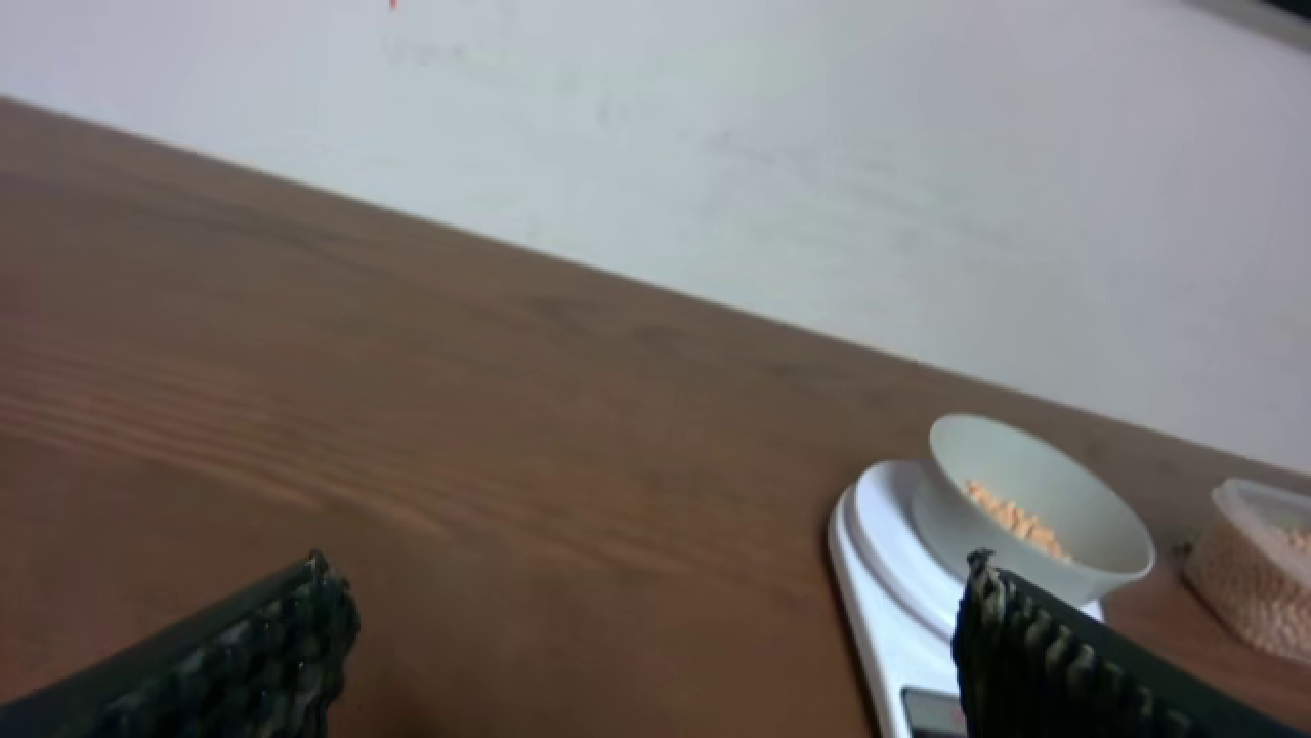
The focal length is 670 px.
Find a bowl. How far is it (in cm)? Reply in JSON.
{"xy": [990, 454], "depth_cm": 39.4}
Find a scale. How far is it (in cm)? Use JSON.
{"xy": [904, 591], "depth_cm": 32.1}
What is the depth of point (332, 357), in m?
0.382
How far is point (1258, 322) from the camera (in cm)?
67.4
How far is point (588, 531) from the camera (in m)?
0.333
